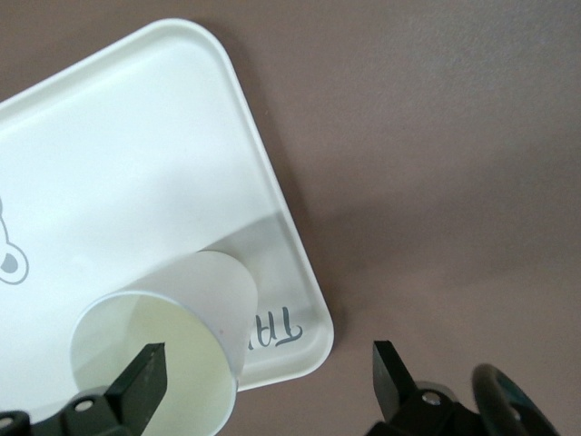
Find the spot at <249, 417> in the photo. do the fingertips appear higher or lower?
Higher
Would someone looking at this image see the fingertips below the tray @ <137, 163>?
Yes
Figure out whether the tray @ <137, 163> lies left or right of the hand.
Left
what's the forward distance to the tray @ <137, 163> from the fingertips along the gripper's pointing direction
62mm
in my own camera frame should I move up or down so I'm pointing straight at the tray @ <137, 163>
Up
